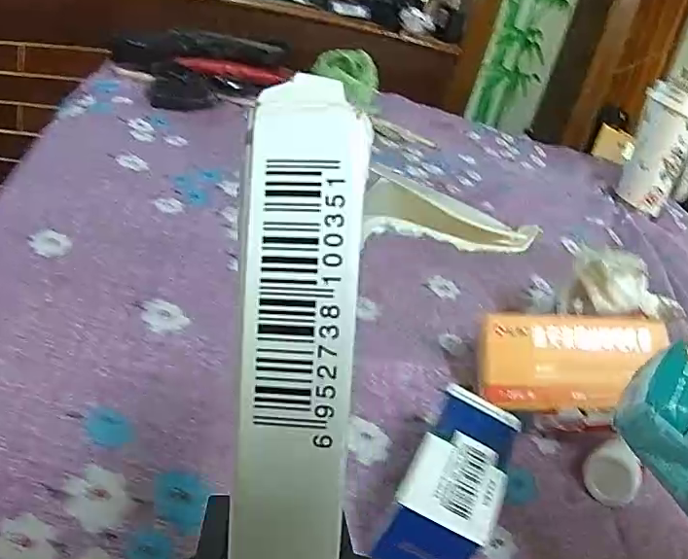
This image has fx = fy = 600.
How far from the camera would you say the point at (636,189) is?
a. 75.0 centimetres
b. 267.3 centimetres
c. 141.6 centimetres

a.

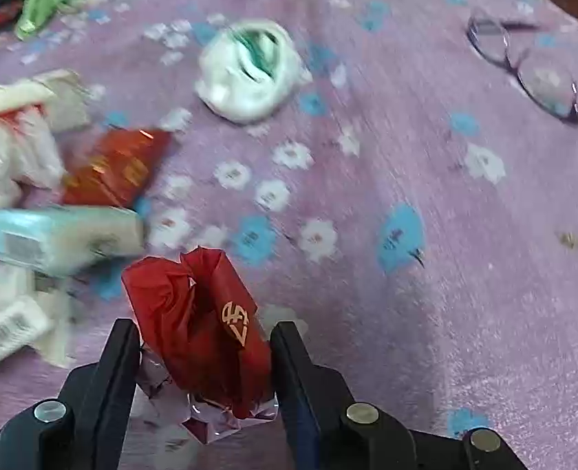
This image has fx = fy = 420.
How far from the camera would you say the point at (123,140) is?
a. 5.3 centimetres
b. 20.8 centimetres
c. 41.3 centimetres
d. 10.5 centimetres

b.

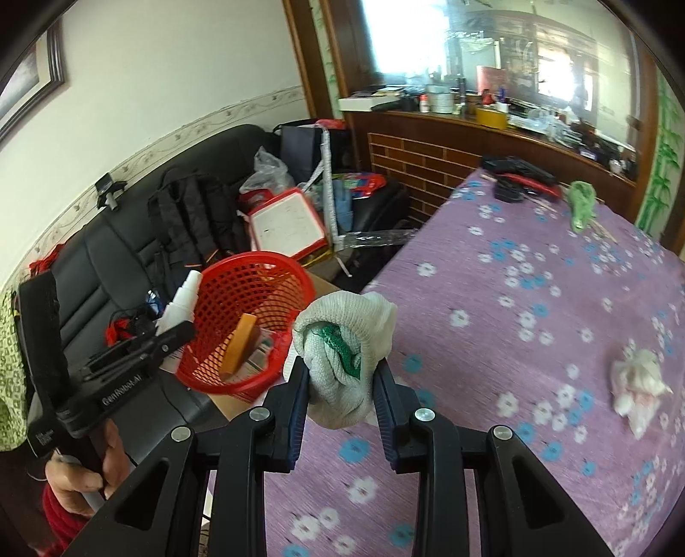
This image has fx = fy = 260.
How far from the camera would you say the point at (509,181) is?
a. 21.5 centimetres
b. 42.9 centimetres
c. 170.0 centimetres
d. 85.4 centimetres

b.

